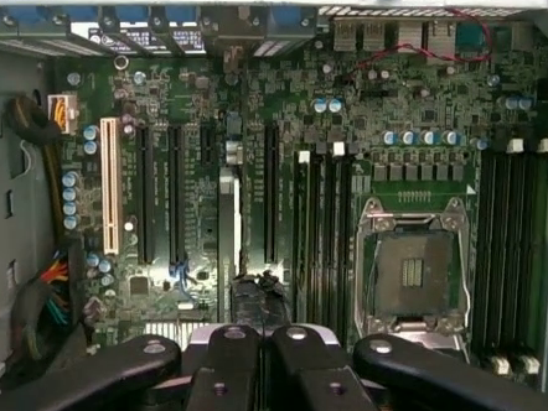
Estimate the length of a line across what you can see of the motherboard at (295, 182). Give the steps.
True size ≈ 31.1 cm
Edge pixels: (64, 177), (540, 189)
Size in the image = √((540 - 64)² + (189 - 177)²) = 476 px
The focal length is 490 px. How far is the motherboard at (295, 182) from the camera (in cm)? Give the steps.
Distance from the camera = focal length · true size / size in the image = 490 · 31.1 / 476 = 32.0 cm
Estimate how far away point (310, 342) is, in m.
0.106
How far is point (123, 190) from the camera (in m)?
0.315
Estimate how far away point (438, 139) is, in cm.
31.7
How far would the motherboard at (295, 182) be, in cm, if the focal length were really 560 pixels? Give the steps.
Distance from the camera = focal length · true size / size in the image = 560 · 31.1 / 476 = 36.6 cm
